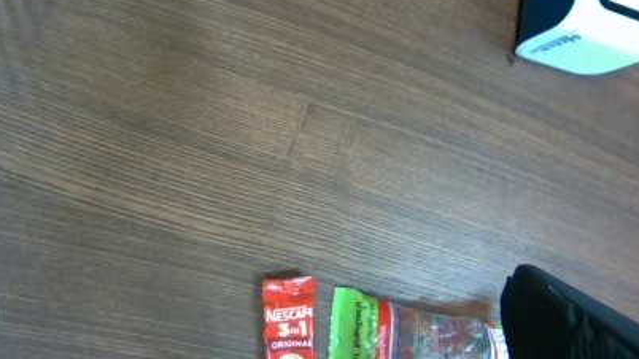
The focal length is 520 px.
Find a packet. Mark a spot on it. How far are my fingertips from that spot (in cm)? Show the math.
Where the fingertips would meet: at (244, 295), depth ≈ 9.5 cm
Packet: at (288, 294), depth ≈ 31.5 cm
Forward = object depth - fingertip depth = 31.5 - 9.5 = 22.0 cm
Right of the fingertips ≈ 2.4 cm
Down from the fingertips ≈ 7.7 cm
Total distance = √(forward² + right² + down²) = √(22.0² + 2.4² + 7.7²) = 23.4 cm
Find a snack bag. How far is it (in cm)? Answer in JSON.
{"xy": [409, 351], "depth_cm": 33.7}
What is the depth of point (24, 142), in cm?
28.0
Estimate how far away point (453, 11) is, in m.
0.376
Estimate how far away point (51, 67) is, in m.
0.288
